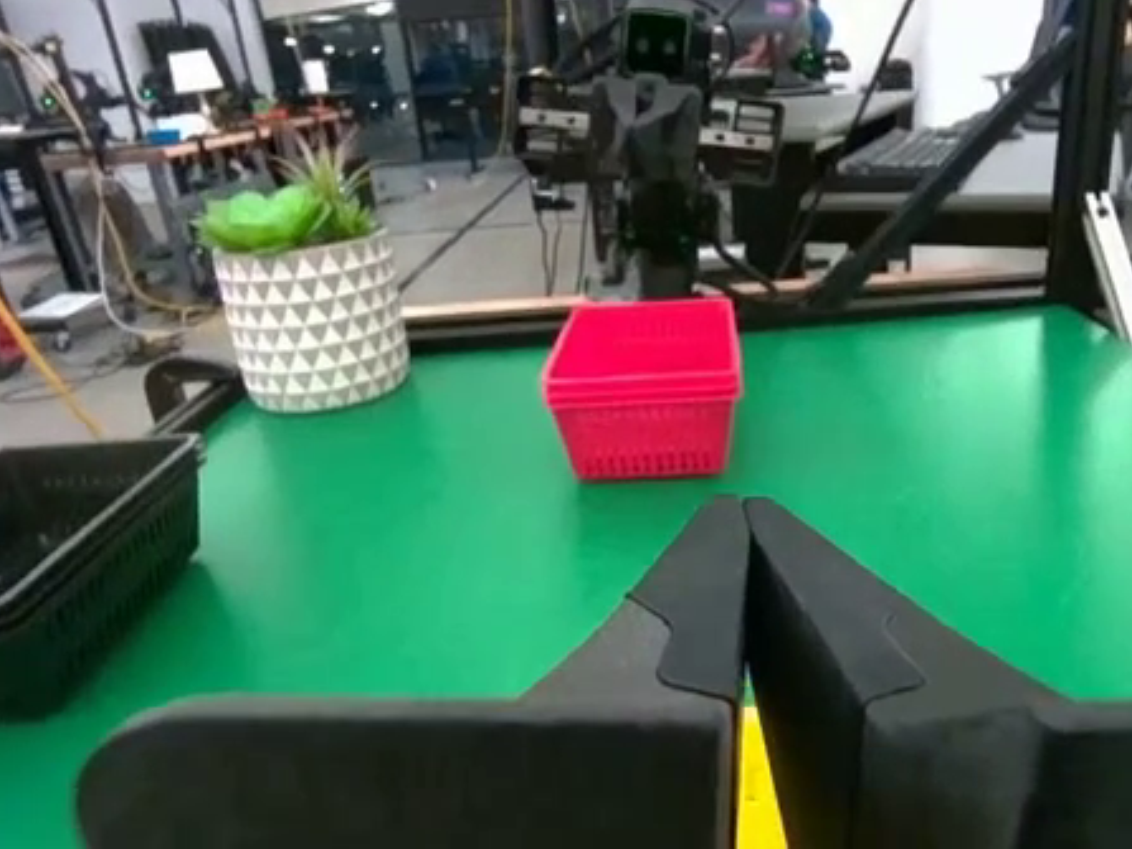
**Question:** Where along the depth axis is the askew red basket at [616, 389], counting from the camera (centimeters)?
**Answer:** 46.2 cm

**Question:** For a 6.8 cm opening, is the askew red basket at [616, 389] narrow enough?
**Answer:** No

